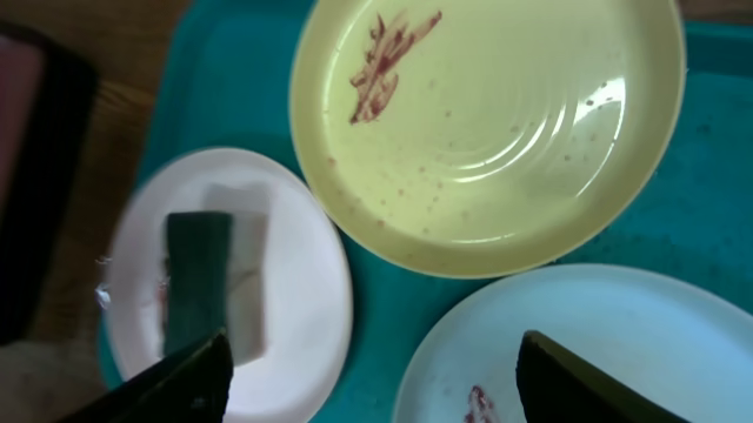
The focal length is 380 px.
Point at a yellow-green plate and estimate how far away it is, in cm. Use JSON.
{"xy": [485, 109], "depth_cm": 20.9}
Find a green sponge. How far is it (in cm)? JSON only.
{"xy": [200, 230], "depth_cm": 23.0}
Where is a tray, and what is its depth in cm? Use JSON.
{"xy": [680, 235], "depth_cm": 18.1}
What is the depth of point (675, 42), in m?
0.156
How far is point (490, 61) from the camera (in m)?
0.206
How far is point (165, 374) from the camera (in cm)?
6.9
